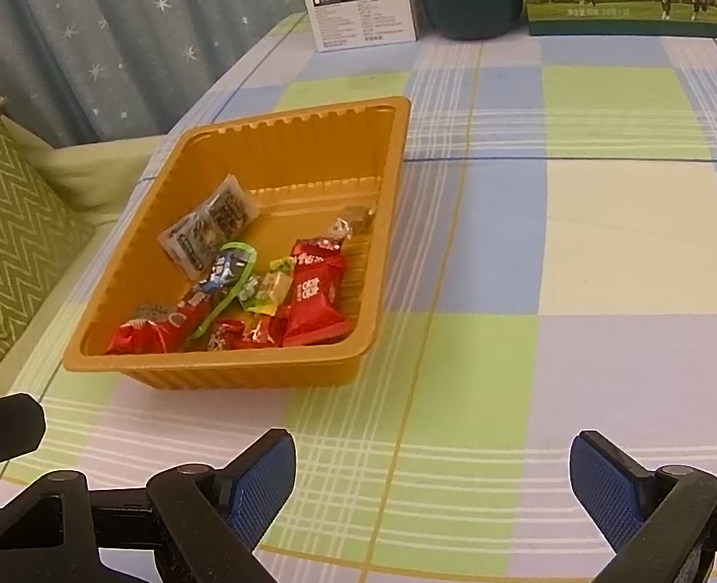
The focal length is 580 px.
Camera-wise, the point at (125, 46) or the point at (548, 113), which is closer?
The point at (548, 113)
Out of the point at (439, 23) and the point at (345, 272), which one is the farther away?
The point at (439, 23)
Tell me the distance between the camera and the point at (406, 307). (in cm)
40.8 cm
